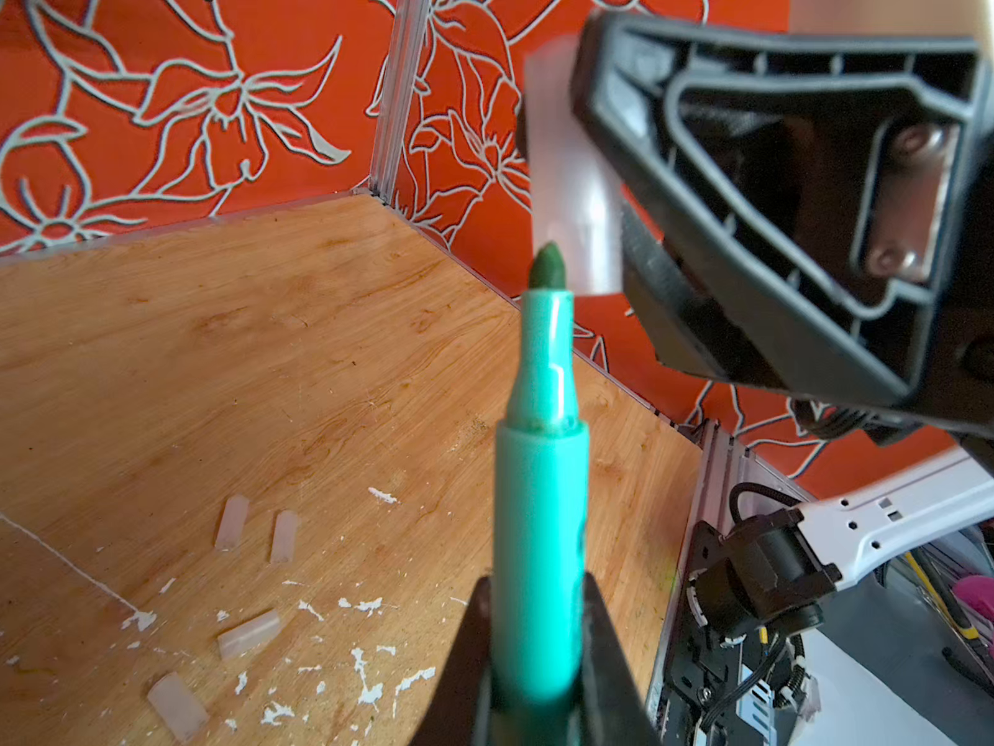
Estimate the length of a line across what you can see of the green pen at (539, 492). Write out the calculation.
True size: about 1.4 cm
Edge pixels: (494, 491), (586, 494)
Size in pixels = sqrt((586 - 494)^2 + (494 - 491)^2) = 92 px
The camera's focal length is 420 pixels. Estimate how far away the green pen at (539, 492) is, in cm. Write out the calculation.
Distance = focal length * true size / size in pixels = 420 * 1.4 / 92 = 6.4 cm
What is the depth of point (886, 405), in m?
0.08
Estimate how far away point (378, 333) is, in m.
0.54
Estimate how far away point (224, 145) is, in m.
0.55
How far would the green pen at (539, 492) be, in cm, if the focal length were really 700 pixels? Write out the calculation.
Distance = focal length * true size / size in pixels = 700 * 1.4 / 92 = 10.7 cm
